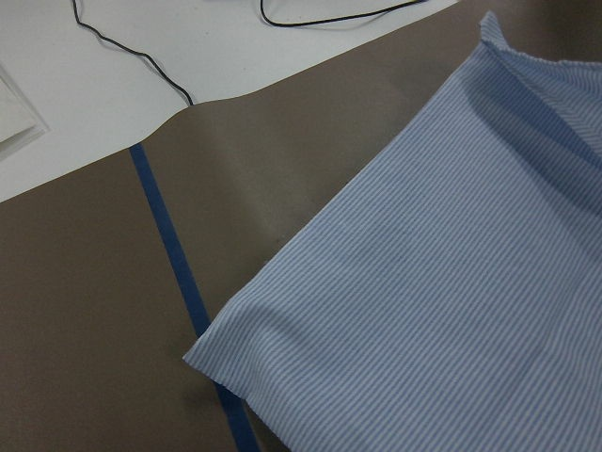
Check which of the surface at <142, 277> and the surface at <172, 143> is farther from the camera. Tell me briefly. The surface at <172, 143> is deeper.
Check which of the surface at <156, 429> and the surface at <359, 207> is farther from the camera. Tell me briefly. The surface at <359, 207> is deeper.
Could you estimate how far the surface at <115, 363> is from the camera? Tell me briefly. It's 0.249 m away.
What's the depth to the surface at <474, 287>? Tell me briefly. That's 0.241 m.
